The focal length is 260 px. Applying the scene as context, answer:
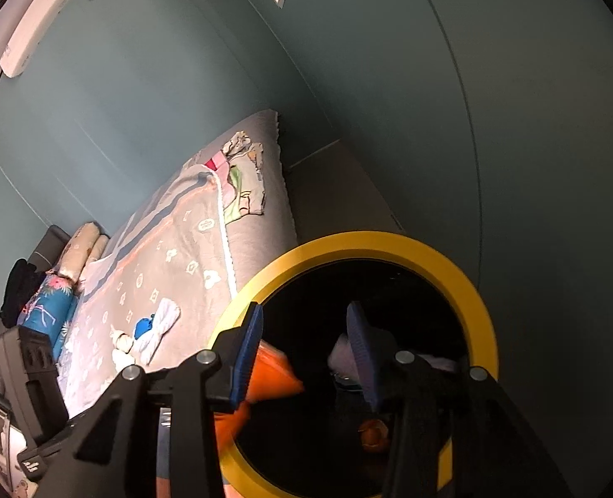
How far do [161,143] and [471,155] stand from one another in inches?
72.80

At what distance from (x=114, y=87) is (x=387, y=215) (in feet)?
6.222

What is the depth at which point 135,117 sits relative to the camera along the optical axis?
4.261 ft

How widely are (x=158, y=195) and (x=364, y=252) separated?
1.658m

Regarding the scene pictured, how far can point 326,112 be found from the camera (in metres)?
1.360

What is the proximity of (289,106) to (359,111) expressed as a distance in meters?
1.061

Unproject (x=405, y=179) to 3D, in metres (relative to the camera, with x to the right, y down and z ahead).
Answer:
(0.226, -0.157, 0.537)

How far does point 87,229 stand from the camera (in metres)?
1.616

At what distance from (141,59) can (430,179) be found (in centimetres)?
178.9

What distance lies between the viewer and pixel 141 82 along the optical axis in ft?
3.754

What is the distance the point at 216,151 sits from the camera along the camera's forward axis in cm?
126.2

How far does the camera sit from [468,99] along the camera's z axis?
154mm

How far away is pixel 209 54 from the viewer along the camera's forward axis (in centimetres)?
113.8

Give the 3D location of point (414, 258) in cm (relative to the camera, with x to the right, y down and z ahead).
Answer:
(9.4, 0.9, 21.2)

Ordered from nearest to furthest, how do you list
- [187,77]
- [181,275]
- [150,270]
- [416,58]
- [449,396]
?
[449,396]
[416,58]
[181,275]
[150,270]
[187,77]

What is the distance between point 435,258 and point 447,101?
151 mm

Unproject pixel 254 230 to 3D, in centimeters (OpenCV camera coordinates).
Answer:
(-11.6, -4.1, 56.2)

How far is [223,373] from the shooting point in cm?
7.6

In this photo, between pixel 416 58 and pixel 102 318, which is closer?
pixel 416 58

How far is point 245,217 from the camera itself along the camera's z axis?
588 mm

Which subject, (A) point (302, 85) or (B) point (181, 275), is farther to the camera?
(A) point (302, 85)

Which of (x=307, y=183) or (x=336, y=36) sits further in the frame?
(x=307, y=183)

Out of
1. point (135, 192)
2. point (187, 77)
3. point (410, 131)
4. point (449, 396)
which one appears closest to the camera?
point (449, 396)
